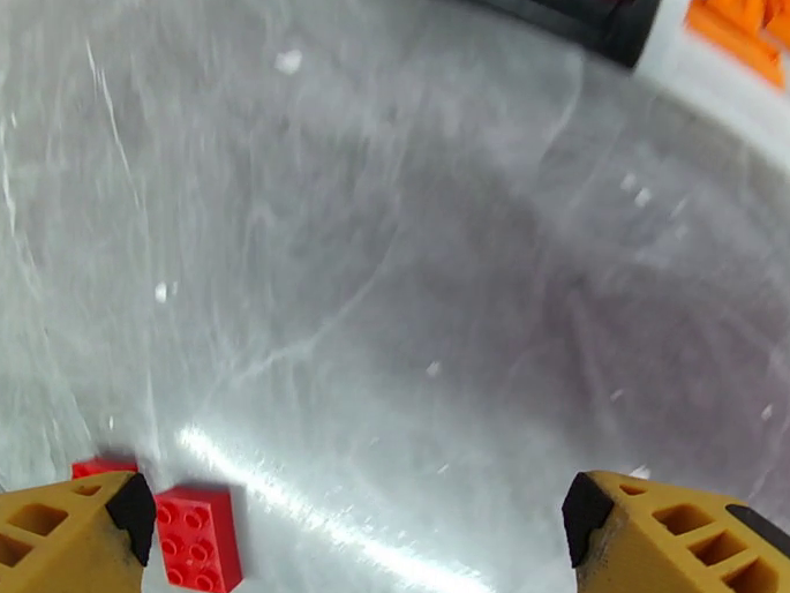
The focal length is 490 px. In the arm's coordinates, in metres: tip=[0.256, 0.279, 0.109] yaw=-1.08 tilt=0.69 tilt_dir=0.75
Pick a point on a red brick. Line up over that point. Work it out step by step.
Red brick: at (196, 537)
Spot straight below the gripper: (415, 432)
Gap right in the image ≈ -0.093 m
Gap up in the image ≈ -0.051 m
Image right, in the arm's axes = (cos(yaw), sin(yaw)) = (cos(-1.08), sin(-1.08)) = (0.471, -0.882)
Image up, in the arm's axes = (-sin(yaw), cos(yaw)) = (0.882, 0.471)
Move = gap right * image right + gap up * image up = -0.093 * (0.471, -0.882) + (-0.051) * (0.882, 0.471) = (-0.089, 0.058) m
Target = tip + move = (0.256, 0.279) + (-0.089, 0.058) = (0.167, 0.337) m
Distance to move = sqrt((-0.089)^2 + 0.058^2) = 0.106 m
Lined up before moving (within 0.02 m)? 0.106 >= 0.02, so no
